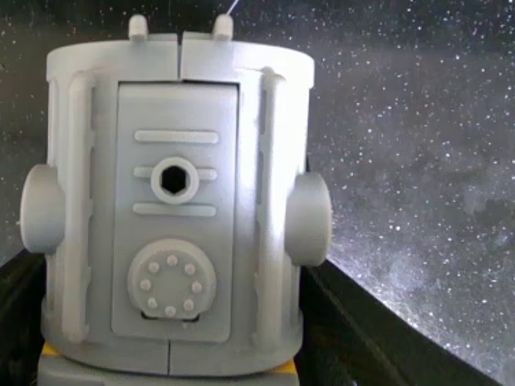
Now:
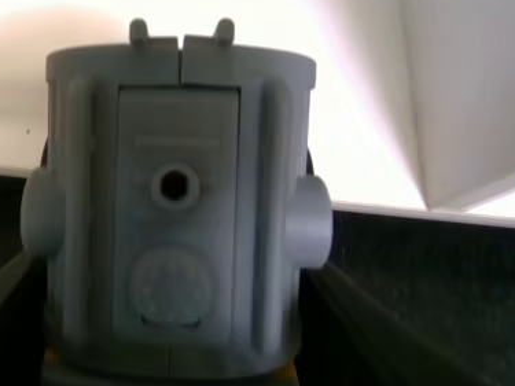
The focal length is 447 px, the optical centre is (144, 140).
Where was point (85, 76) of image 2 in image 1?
moved
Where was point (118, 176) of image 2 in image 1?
moved
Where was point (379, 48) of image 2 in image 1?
out of view
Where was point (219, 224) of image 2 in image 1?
moved
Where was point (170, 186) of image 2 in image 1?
moved
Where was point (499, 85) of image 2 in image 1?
out of view
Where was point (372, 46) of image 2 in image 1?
out of view
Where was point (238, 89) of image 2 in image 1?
moved
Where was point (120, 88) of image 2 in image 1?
moved
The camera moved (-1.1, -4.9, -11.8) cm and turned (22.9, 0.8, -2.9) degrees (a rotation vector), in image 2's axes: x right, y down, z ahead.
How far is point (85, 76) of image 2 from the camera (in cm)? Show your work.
In image 1: it moved, so can't triangulate
Depth ~ 6.8 cm
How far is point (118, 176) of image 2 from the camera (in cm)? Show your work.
In image 1: it moved, so can't triangulate
Depth ~ 6.7 cm
